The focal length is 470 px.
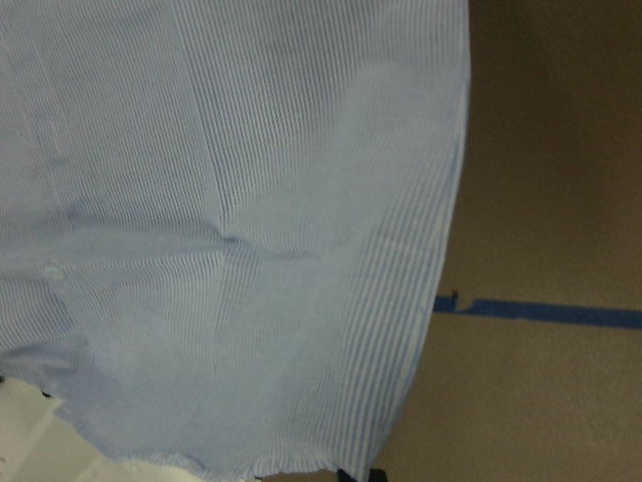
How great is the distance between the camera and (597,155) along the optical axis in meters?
0.218

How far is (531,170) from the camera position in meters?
0.229

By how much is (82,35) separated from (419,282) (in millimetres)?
237

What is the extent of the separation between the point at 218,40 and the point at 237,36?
0.034 feet

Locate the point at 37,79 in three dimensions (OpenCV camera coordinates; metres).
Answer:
(-0.170, -0.097, 0.283)

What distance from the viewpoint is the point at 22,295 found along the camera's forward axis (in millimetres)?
303

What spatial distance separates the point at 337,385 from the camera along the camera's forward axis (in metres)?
0.167

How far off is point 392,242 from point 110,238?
0.628 ft

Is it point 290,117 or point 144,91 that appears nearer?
point 290,117

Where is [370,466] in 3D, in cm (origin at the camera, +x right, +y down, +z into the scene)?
(1.6, 7.2, 15.2)

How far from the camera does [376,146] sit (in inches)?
8.18

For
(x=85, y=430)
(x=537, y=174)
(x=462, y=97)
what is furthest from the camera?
(x=85, y=430)

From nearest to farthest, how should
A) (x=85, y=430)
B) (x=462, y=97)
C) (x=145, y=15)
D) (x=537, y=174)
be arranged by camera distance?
1. (x=462, y=97)
2. (x=537, y=174)
3. (x=145, y=15)
4. (x=85, y=430)

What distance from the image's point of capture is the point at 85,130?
279 mm

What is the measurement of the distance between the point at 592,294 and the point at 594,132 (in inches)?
3.14

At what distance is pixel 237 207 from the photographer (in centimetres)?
26.1

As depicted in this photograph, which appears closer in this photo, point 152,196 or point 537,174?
point 537,174

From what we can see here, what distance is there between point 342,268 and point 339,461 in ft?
0.235

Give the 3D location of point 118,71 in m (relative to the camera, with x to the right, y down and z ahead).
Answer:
(-0.114, -0.095, 0.265)

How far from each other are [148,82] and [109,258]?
4.26 inches

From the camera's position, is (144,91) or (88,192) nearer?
(144,91)

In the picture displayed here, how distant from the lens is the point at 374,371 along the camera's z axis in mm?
162

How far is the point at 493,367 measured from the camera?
0.865 ft
